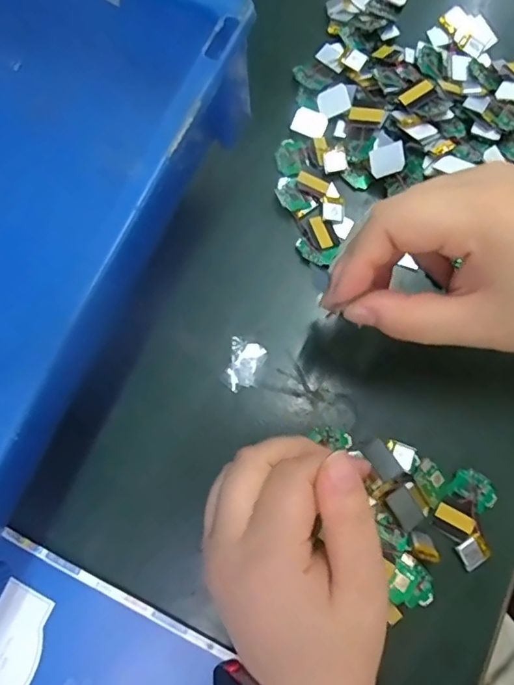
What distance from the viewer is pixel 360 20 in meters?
0.36

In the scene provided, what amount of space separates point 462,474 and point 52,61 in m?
0.32

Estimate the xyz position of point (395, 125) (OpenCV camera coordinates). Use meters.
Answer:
(0.088, -0.137, 0.330)

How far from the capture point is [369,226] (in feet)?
0.68

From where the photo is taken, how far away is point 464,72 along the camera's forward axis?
345 millimetres

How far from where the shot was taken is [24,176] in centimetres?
27.5

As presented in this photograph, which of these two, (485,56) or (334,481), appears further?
(485,56)

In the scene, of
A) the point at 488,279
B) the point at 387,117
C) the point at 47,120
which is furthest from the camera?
the point at 387,117

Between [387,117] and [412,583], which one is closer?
[412,583]

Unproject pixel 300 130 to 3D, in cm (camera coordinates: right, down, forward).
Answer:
(2.9, -14.1, 34.8)

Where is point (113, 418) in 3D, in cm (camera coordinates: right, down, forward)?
(-8.4, 4.4, 30.4)

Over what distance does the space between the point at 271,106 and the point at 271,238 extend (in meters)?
0.09

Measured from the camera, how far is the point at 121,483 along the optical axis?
0.30m

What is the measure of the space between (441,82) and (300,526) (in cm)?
29.6

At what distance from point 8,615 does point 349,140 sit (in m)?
0.35

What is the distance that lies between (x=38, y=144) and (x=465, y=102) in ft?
0.86

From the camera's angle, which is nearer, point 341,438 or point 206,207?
point 341,438

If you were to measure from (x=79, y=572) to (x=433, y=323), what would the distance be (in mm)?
231

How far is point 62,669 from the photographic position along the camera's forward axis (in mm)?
280

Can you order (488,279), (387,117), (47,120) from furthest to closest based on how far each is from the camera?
1. (387,117)
2. (47,120)
3. (488,279)

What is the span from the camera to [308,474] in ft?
0.70

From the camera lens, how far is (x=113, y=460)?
0.30 m

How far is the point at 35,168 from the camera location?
0.905 ft
